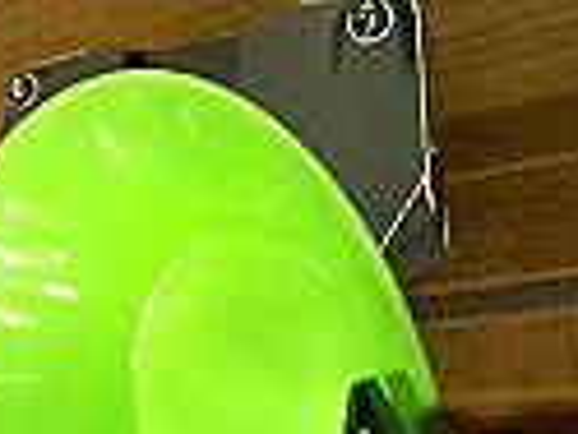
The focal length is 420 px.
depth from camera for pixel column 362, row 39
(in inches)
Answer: 18.8 in.
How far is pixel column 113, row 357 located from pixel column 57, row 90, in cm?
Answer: About 58.2 cm apart.
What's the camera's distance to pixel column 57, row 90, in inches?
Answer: I'd estimate 25.4 in.
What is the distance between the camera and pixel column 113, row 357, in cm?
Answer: Approximately 19.4 cm.
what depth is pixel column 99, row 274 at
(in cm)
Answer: Maybe 19.3 cm.
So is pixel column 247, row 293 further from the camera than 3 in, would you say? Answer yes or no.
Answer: yes
